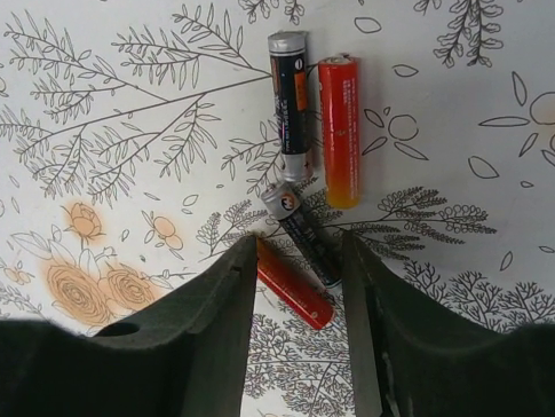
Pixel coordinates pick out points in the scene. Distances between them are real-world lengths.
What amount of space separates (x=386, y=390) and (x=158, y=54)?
0.119 m

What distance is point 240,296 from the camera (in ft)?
0.349

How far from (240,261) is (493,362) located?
8.4 centimetres

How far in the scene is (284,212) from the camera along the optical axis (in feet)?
0.482

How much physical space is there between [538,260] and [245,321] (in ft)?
0.280

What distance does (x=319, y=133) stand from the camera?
13.3 cm

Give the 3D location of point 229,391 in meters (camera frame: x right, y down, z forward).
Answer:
(-0.009, 0.036, 0.092)

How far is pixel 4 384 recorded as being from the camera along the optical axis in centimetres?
3.3

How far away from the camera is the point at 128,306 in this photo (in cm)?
22.7

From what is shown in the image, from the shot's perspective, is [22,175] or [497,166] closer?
[497,166]

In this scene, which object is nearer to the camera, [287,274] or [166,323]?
[166,323]

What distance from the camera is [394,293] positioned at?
0.093m

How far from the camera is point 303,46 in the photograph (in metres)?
0.117

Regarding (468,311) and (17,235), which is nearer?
(468,311)

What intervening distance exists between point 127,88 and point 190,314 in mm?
99

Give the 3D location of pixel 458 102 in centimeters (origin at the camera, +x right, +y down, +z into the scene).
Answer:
(4.7, -2.7, 11.2)

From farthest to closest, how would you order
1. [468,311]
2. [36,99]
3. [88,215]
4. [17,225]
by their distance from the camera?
[17,225]
[88,215]
[36,99]
[468,311]

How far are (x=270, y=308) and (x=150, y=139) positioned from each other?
0.266ft

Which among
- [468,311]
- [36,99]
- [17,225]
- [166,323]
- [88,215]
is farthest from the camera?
[17,225]

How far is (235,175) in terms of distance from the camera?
0.156m

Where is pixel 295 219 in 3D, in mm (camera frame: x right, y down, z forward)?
(6, 3, 148)

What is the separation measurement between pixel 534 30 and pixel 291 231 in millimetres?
90

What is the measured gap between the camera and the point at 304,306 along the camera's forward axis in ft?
0.532
